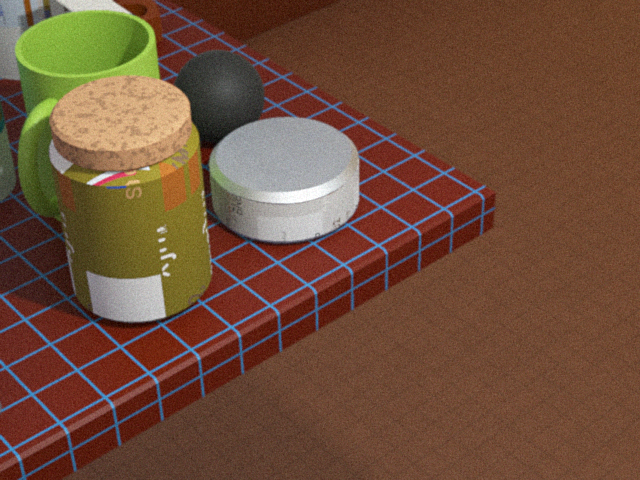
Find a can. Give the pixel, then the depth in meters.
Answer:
[284, 180], 0.701 meters

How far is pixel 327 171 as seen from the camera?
27.81 inches

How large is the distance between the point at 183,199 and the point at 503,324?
42.87 inches

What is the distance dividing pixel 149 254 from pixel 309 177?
115 millimetres

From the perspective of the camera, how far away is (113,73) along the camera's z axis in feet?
2.203

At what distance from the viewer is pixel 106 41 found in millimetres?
735

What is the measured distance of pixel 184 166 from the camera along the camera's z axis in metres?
0.617

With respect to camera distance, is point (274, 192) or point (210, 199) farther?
point (210, 199)

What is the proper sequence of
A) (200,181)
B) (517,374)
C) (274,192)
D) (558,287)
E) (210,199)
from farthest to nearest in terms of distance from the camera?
(558,287) → (517,374) → (210,199) → (274,192) → (200,181)

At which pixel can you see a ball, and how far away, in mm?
(221, 93), 757 mm

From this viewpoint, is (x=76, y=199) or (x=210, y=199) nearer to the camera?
(x=76, y=199)

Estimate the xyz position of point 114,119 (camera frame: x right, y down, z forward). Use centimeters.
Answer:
(-9.9, -5.8, 61.2)

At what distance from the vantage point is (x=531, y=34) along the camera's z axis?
7.470 ft

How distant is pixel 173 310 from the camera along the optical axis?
657 millimetres

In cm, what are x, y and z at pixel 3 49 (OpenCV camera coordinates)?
(-21.1, -12.7, 85.0)

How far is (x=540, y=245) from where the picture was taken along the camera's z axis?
1792 mm

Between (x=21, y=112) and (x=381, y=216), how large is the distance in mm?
260

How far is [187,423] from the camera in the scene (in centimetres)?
153.3

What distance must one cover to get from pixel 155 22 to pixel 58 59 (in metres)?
0.168
